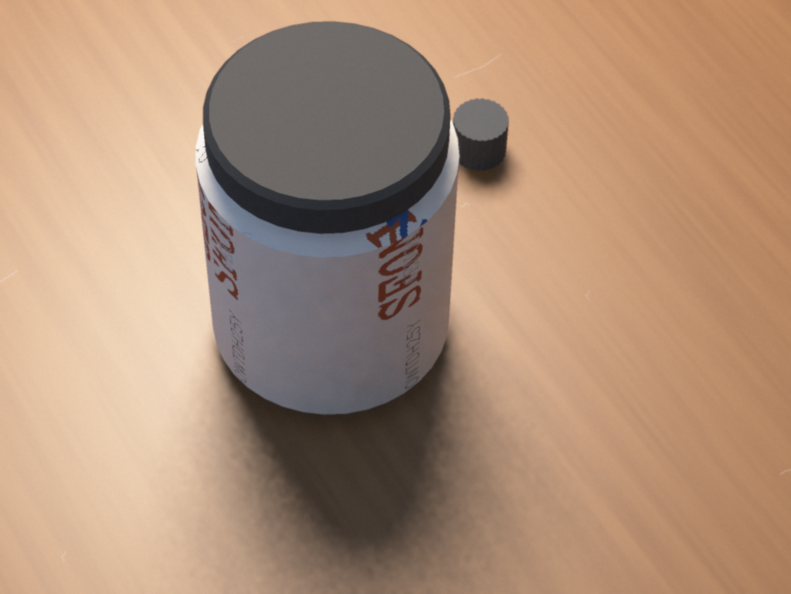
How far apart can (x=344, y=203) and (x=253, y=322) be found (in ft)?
0.226

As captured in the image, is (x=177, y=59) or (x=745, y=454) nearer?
(x=745, y=454)

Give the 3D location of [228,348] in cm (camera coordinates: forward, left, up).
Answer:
(65.6, 5.4, -1.7)

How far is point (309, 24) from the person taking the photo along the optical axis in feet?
2.013

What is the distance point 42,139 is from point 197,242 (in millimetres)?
74

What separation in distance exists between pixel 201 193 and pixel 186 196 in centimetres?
11.1

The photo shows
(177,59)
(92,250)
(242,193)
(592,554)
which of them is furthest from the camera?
(177,59)

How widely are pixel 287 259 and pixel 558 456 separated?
122 millimetres

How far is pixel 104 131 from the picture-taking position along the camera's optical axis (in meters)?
0.732

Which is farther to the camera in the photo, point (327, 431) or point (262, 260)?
point (327, 431)

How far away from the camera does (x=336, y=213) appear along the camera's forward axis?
57.7cm

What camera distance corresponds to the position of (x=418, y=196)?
589 millimetres

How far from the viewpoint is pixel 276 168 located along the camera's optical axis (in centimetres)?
58.1

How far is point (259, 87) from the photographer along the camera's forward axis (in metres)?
0.599

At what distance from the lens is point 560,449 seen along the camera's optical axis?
0.657m

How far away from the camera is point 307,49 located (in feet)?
1.994

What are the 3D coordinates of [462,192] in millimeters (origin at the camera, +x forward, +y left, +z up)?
(718, -24, 37)
